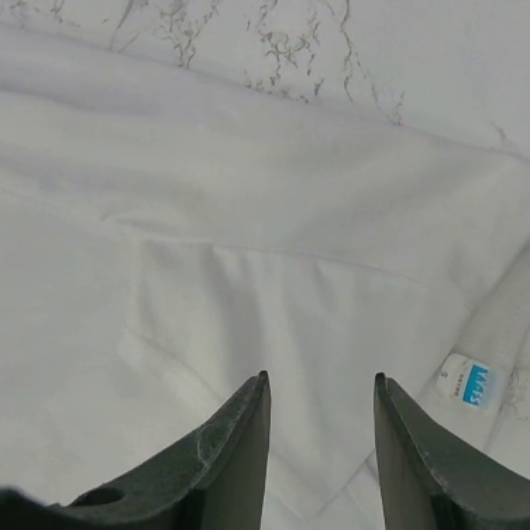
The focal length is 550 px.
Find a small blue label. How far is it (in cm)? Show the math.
Location: (475, 389)
Endpoints: (472, 403), (481, 367)
Size in the image = √((481 - 472)² + (403 - 367)²) = 37 px
Actual size ≈ 2.0 cm
Depth = focal length × actual size / size in the image = 550 × 2.0 / 37 = 29.7 cm
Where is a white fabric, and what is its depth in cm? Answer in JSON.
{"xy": [93, 210], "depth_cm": 30.2}
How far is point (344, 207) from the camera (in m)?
0.303
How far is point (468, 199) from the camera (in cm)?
30.3
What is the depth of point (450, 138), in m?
0.304
